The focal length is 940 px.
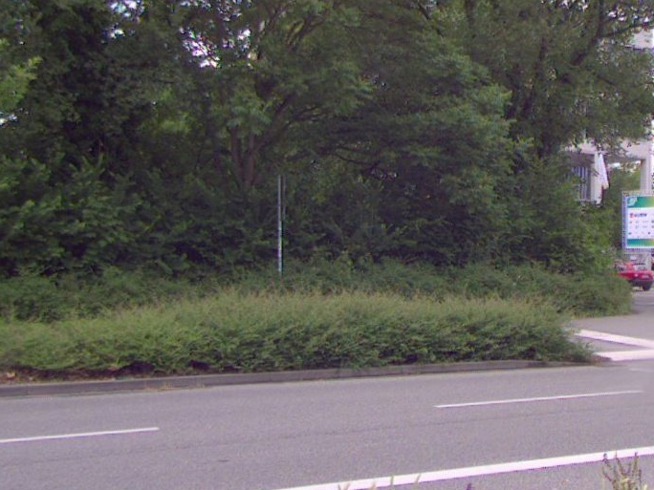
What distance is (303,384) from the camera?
37.4ft

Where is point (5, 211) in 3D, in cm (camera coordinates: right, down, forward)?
(-614, -62, 1882)

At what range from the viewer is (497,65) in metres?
27.7

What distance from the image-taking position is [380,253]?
71.2ft

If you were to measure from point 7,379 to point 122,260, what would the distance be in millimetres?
8570

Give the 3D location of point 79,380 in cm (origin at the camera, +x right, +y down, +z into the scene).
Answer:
(-293, 157, 1164)

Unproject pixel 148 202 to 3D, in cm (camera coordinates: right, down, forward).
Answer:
(-380, -89, 2077)

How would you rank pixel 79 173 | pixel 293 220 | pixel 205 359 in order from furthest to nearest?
pixel 293 220 > pixel 79 173 > pixel 205 359

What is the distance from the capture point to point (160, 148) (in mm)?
25525

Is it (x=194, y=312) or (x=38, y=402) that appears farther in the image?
(x=194, y=312)

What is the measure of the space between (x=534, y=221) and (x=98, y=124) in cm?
1130

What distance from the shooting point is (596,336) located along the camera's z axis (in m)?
17.2

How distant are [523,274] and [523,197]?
3.19 m

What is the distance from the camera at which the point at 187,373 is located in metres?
12.2

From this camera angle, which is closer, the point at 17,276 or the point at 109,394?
the point at 109,394

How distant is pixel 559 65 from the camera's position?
32.1 m

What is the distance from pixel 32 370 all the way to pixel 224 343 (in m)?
2.34

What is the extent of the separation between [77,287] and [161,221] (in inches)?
128

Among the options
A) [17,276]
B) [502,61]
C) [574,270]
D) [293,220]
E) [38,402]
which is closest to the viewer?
[38,402]

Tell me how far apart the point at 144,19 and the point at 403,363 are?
8.42 metres

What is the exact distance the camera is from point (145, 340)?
39.7ft

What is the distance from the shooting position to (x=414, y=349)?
1386 centimetres
